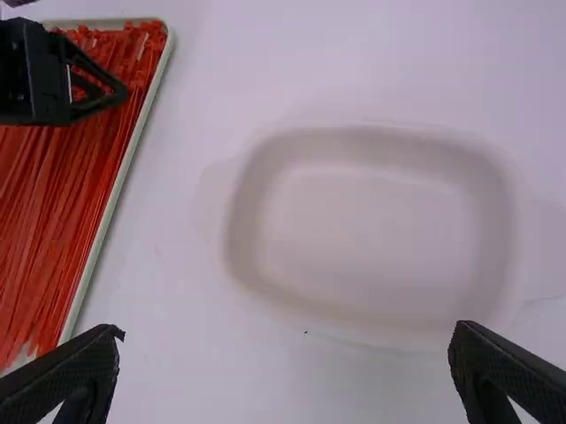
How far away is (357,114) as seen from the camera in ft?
0.963

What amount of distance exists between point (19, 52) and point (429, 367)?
0.339 meters

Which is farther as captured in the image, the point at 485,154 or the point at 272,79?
the point at 272,79

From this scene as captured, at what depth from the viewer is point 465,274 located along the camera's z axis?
23.1 centimetres

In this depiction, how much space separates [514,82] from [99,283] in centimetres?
38.1

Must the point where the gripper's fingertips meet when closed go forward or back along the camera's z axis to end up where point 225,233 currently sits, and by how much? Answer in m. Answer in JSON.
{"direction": "forward", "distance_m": 0.149}

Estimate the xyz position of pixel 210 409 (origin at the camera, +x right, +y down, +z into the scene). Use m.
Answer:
(-0.054, 0.140, 0.249)

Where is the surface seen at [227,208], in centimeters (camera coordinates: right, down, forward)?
(-4.0, -0.5, 24.8)

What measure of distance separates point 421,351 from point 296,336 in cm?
8.9

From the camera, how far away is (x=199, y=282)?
0.919ft

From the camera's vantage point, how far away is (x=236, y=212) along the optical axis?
253 millimetres

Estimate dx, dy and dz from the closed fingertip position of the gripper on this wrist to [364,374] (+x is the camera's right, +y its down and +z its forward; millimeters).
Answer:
(54, 72, 138)

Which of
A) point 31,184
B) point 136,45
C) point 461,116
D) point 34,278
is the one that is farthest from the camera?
point 136,45

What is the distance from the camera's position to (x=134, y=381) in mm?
268

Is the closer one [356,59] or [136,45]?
[356,59]

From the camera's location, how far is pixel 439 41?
0.974ft

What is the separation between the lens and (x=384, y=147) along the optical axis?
0.256m

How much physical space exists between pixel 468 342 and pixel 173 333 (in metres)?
0.237

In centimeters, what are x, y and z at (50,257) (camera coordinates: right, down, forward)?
(-20.9, 3.7, 30.7)

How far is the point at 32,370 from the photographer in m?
0.068

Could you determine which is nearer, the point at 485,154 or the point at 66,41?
the point at 485,154

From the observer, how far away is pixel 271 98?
1.044ft

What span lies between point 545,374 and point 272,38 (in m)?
0.348

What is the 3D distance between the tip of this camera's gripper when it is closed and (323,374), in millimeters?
164

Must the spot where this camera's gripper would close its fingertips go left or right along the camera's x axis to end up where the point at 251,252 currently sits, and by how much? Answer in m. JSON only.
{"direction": "left", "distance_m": 0.026}

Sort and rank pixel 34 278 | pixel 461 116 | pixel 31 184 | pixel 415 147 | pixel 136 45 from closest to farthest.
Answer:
pixel 415 147, pixel 461 116, pixel 34 278, pixel 31 184, pixel 136 45

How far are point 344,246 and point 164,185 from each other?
17.2 centimetres
